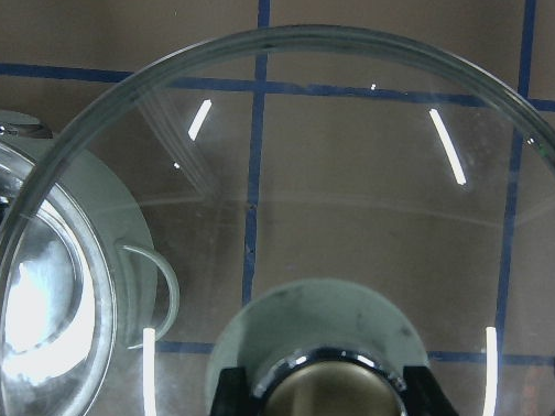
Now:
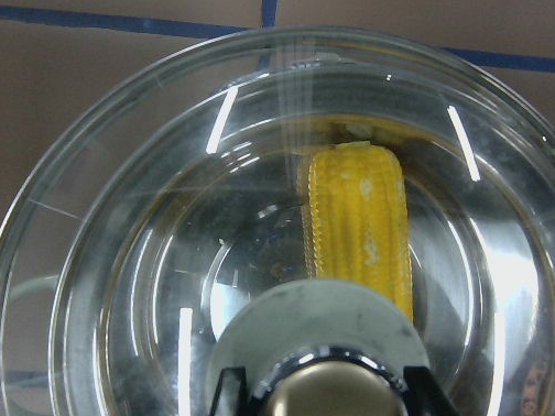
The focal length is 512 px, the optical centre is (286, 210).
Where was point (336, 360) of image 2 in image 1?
moved
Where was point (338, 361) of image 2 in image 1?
moved
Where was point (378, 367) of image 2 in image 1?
moved
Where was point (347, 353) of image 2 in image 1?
moved
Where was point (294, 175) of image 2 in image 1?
out of view
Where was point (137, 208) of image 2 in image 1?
out of view
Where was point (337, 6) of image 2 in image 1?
[28, 42]
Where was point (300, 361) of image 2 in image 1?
moved
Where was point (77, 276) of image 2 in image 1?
out of view
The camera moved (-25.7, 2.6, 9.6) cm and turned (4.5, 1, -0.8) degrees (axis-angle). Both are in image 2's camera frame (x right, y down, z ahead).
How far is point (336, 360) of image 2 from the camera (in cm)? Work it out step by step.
Same point in image 1: it moved, so can't triangulate
Depth ≈ 13.5 cm
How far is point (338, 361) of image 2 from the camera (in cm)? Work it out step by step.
Same point in image 1: it moved, so can't triangulate
Depth ≈ 13.5 cm
